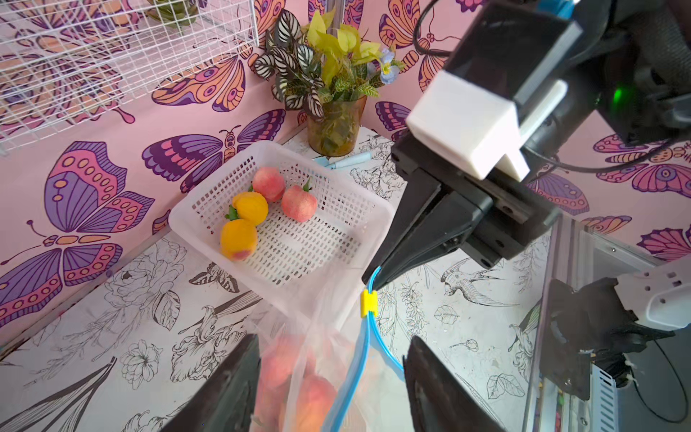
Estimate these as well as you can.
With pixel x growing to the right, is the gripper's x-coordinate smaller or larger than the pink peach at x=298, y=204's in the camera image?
larger
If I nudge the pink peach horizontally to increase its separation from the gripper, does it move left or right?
left
